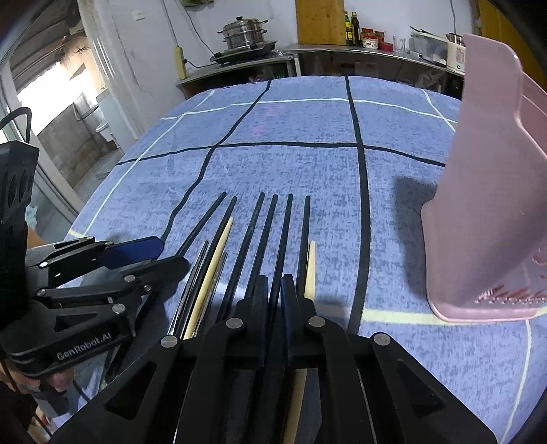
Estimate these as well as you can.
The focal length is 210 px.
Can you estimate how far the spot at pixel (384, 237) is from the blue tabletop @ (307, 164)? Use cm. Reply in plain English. The blue tabletop @ (307, 164) and the spot at pixel (384, 237) sit about 10 centimeters from each other.
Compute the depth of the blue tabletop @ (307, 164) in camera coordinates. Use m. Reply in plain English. Looking through the camera, the blue tabletop @ (307, 164) is about 0.19 meters away.
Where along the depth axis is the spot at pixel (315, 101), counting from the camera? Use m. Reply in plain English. Measured from the camera, the spot at pixel (315, 101) is 0.28 meters away.
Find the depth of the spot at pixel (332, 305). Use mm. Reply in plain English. The camera is separated from the spot at pixel (332, 305) by 113 millimeters.
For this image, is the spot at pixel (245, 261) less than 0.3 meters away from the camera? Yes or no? yes
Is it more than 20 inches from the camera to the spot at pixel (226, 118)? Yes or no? no
